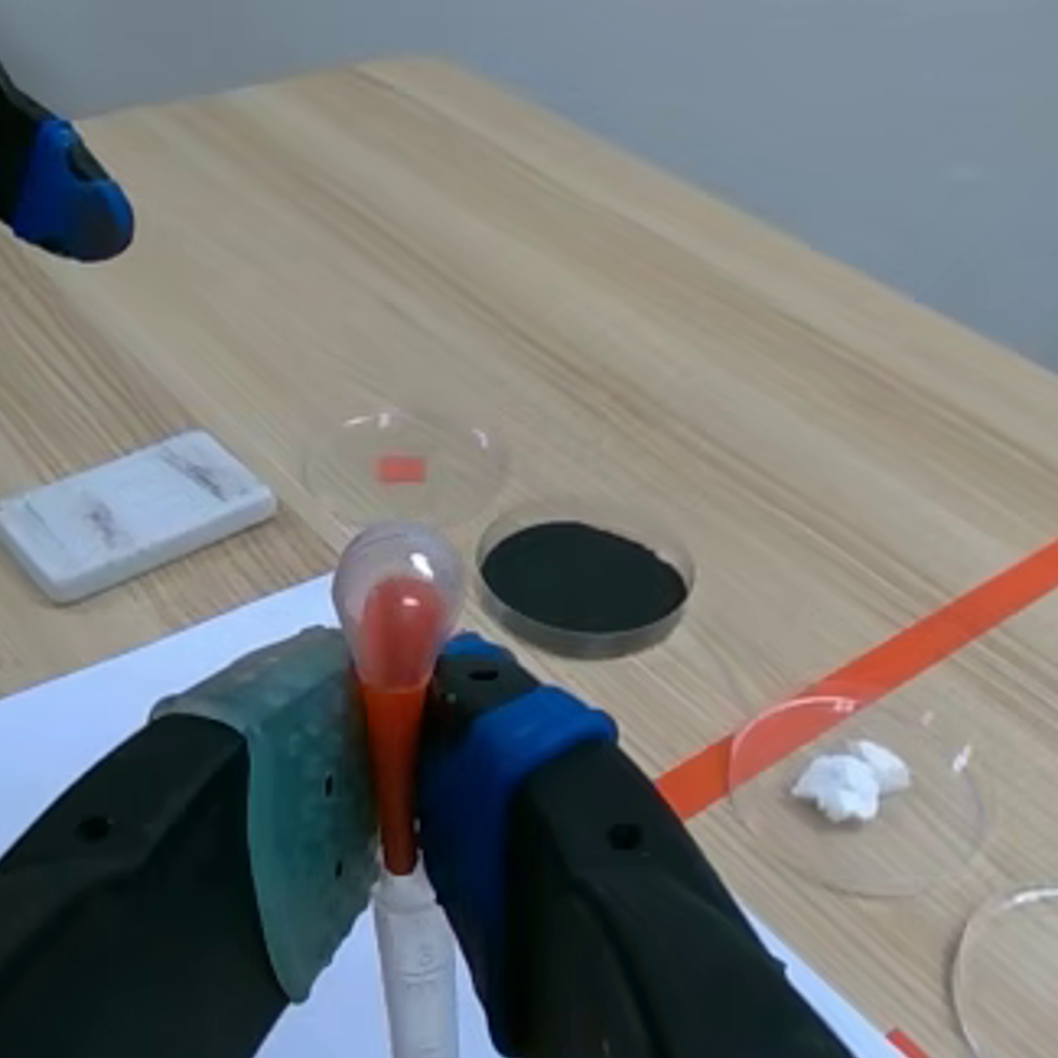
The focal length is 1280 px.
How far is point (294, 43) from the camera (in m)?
1.300
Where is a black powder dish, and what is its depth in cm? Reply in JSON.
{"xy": [587, 584], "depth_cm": 52.9}
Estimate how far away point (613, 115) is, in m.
1.227
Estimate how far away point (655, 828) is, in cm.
9.0
